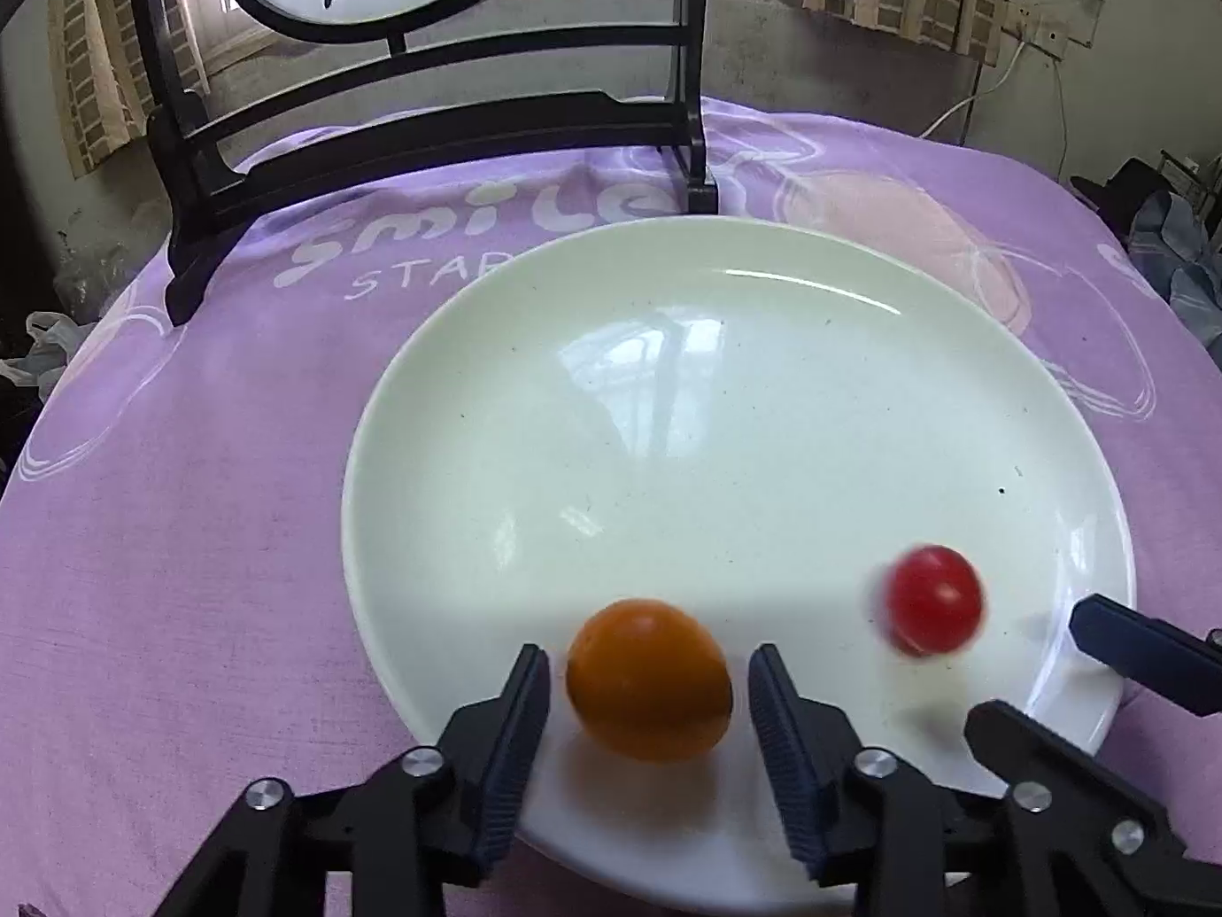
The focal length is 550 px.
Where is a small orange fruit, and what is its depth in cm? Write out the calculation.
Location: (647, 676)
Edge pixels: (566, 680), (729, 680)
Size in pixels = 729 - 566 = 163 px
Physical size ≈ 3.4 cm
Depth = focal length * physical size / size in pixels = 550 * 3.4 / 163 = 11.5 cm
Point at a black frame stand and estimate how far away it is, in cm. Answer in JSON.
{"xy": [416, 143], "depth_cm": 25.6}
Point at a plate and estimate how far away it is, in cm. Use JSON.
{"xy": [722, 420], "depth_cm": 18.6}
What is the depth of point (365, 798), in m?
0.066
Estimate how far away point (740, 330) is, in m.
0.209
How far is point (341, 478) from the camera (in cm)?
17.4
